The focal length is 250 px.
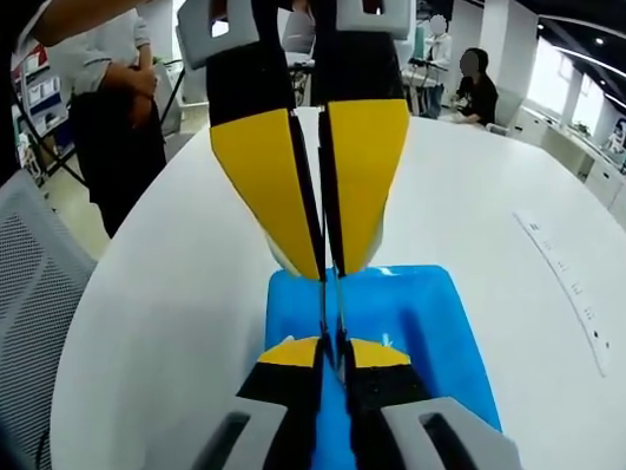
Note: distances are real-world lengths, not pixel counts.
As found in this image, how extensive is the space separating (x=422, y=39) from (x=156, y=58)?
134.79 inches

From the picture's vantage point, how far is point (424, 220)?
28.0 cm

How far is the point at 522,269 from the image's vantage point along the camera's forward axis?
8.56 inches

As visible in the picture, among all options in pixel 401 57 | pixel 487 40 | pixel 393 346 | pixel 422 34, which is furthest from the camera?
pixel 487 40

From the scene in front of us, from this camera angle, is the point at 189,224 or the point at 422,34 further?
the point at 422,34

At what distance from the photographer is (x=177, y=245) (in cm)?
24.3

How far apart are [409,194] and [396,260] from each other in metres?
0.128

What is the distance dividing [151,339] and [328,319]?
0.150 metres

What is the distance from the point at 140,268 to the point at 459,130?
0.778 metres

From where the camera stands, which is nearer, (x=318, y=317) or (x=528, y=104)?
(x=318, y=317)

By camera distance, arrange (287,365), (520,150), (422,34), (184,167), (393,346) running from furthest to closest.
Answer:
(422,34), (520,150), (184,167), (393,346), (287,365)

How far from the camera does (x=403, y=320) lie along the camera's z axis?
0.182 m

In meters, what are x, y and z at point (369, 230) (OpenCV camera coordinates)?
(0.015, -0.001, 0.066)

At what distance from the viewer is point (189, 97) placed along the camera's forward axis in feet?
10.676

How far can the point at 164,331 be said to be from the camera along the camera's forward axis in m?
0.171

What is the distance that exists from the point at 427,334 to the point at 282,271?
117 mm

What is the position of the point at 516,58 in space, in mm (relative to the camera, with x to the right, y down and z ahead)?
(3139, -2803, 2158)

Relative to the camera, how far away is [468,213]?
294 millimetres

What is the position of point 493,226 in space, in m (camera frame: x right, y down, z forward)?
(0.243, -0.010, 0.275)

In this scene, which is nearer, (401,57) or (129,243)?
(401,57)

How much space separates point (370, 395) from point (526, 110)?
3631mm

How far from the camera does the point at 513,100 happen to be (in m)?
1.411

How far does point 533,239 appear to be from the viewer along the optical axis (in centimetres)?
25.6
